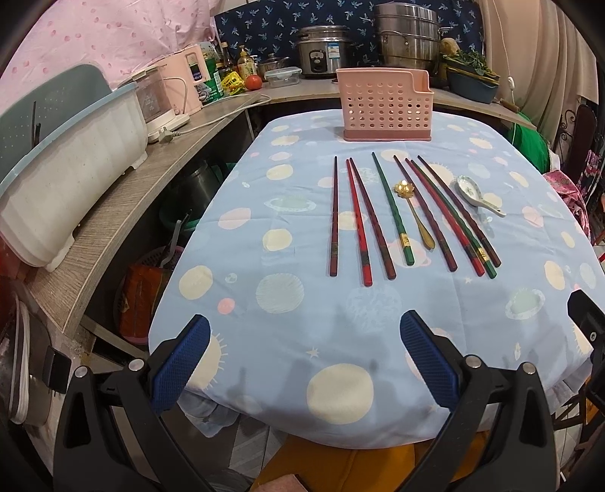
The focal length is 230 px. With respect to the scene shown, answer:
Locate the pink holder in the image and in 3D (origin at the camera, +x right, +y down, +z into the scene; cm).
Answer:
(384, 108), at (15.2, -25.7, 36.3)

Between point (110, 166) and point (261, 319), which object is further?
point (110, 166)

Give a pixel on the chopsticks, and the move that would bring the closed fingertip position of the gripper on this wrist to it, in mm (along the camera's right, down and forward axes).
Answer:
(393, 212), offset (114, -76, 144)

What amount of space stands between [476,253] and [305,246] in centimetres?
20.4

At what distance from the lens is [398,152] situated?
374 mm

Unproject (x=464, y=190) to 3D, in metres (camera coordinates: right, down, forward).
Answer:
(0.233, -0.079, 0.272)

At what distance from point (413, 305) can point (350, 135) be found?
1.188 ft

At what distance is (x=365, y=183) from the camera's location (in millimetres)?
325

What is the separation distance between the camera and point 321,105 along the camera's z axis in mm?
659

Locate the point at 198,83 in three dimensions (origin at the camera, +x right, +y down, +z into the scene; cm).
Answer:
(-35.7, -55.0, 58.9)

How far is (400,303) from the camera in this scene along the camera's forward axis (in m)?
0.199

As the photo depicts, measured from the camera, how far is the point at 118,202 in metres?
0.298

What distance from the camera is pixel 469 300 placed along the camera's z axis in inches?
7.14

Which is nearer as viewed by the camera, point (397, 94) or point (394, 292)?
point (394, 292)

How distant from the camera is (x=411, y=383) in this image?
5.83 inches

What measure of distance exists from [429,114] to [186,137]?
0.523 meters

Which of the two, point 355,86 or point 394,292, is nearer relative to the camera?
point 394,292

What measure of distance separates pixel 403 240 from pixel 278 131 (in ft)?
1.418

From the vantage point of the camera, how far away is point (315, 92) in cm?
64.2
